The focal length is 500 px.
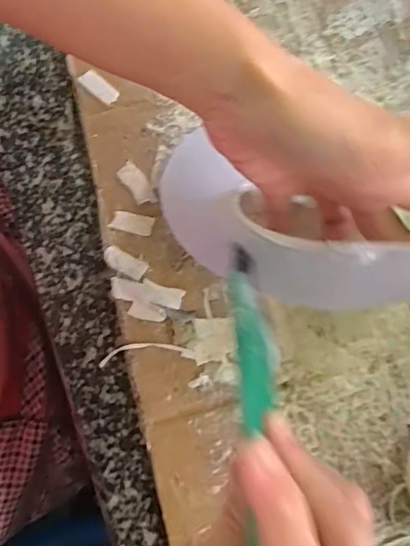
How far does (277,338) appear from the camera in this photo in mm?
321

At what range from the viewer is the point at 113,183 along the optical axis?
31.3cm

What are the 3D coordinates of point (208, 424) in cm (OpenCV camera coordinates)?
(0.0, 7.9, 31.8)

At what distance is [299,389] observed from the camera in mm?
322

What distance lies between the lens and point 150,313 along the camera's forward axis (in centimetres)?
31.4

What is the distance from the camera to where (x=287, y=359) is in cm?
32.1

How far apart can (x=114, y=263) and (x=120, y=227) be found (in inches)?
0.88

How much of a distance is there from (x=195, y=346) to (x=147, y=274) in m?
0.050

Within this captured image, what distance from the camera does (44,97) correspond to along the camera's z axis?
0.316 metres

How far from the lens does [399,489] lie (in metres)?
0.326

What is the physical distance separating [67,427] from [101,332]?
0.130 meters

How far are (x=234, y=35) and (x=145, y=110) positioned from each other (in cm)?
15.4

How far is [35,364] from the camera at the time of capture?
1.323 ft

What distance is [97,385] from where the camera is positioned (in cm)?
32.1

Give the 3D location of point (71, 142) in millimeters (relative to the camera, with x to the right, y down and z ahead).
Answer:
(-90, -89, 318)

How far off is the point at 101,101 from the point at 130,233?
0.088 meters

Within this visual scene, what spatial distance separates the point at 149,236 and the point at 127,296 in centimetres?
3.8

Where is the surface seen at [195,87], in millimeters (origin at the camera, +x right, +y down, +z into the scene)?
(-4, -73, 183)
